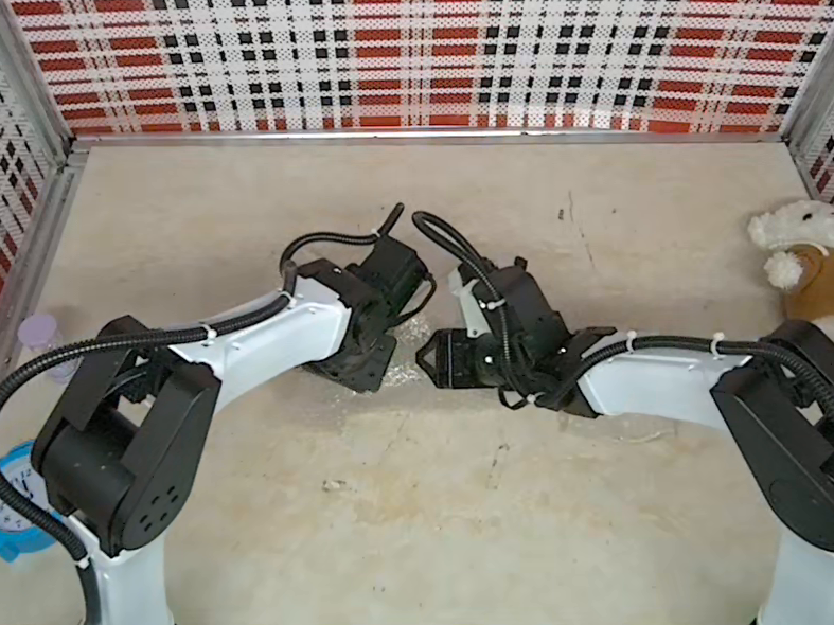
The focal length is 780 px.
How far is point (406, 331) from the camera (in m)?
0.979
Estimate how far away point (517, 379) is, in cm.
73.6
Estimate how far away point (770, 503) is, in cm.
52.6
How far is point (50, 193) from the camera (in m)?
1.233
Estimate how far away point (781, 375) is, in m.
0.552
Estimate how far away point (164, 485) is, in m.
0.494
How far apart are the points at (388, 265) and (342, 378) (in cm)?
15.4
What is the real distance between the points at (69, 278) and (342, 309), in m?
0.585
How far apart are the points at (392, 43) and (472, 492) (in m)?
0.644
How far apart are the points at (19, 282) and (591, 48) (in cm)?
90.9
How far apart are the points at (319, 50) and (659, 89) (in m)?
0.537
